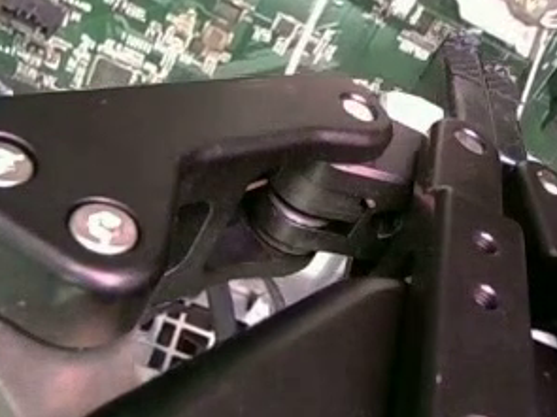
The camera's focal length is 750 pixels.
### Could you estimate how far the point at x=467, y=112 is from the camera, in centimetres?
It's about 13.5 centimetres away.

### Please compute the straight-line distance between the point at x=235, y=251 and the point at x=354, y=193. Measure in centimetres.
approx 1.9 centimetres

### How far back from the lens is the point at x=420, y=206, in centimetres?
It's roughly 10.1 centimetres from the lens.

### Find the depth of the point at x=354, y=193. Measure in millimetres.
It's 110 millimetres away.

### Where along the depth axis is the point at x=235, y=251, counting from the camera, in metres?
Estimated at 0.109 metres.

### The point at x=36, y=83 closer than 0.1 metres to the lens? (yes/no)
no

